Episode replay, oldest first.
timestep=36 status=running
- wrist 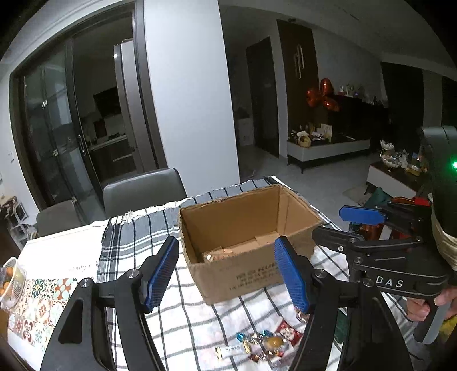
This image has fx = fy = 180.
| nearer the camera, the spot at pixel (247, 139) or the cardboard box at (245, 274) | the cardboard box at (245, 274) |
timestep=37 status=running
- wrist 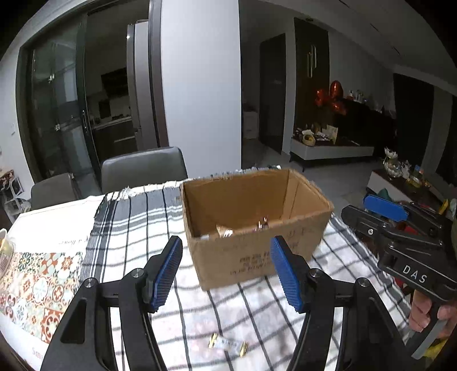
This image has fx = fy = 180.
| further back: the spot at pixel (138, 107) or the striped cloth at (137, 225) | the spot at pixel (138, 107) |
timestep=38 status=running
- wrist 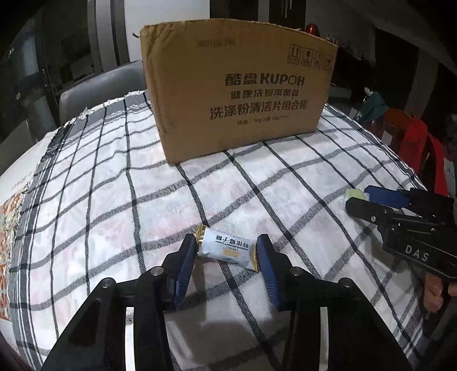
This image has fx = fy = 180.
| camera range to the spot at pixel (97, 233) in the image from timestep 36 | 21 in |
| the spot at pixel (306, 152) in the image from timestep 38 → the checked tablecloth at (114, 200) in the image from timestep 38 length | 9 in |
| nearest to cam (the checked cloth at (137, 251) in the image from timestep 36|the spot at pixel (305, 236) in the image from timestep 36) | the spot at pixel (305, 236) in the image from timestep 36 |
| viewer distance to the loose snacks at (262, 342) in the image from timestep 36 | 9 in |
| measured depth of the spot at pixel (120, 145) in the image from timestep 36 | 108 in |
